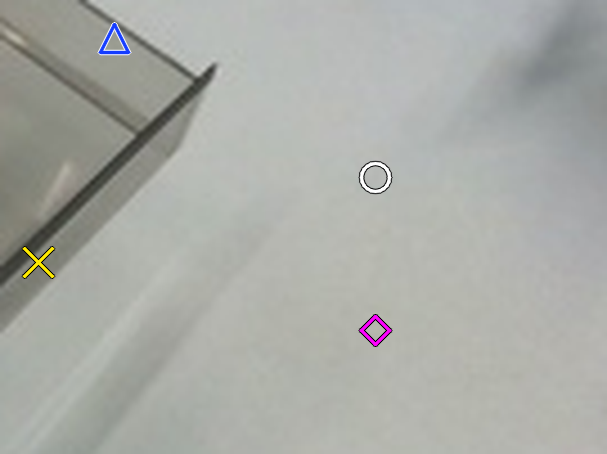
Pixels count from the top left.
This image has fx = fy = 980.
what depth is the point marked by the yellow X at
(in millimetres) 189
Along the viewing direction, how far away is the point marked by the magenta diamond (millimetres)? 277
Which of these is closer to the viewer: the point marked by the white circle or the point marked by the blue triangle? point marked by the blue triangle
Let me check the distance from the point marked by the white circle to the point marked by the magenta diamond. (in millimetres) 56
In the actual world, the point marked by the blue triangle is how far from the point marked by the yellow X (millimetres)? 63
